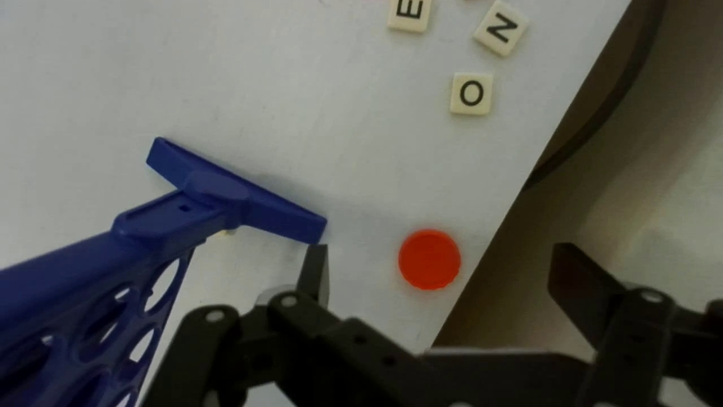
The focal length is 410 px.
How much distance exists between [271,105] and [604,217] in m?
0.207

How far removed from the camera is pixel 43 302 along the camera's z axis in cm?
10.3

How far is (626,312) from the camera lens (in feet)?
0.340

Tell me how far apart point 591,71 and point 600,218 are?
101mm

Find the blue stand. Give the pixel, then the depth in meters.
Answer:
(113, 257), 0.127 meters

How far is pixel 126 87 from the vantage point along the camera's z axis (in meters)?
0.217

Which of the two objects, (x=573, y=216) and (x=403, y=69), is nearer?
(x=403, y=69)

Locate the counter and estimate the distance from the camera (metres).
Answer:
[316, 102], 0.208 metres

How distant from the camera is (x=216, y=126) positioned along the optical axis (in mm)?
216

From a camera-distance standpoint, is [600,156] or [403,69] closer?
[403,69]

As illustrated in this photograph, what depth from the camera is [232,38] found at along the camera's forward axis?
0.675ft

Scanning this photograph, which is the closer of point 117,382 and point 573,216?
point 117,382

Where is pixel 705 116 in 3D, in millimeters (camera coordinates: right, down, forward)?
(177, -47, 215)

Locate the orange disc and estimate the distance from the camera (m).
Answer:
(429, 259), 0.213 m

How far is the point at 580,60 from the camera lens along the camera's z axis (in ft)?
0.628

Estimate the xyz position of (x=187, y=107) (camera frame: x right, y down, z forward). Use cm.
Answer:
(-9.2, -5.2, 21.6)

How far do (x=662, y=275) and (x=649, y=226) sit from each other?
0.098 ft

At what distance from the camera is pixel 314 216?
216 millimetres

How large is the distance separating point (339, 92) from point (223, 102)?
6.0 cm

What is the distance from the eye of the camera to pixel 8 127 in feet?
0.751
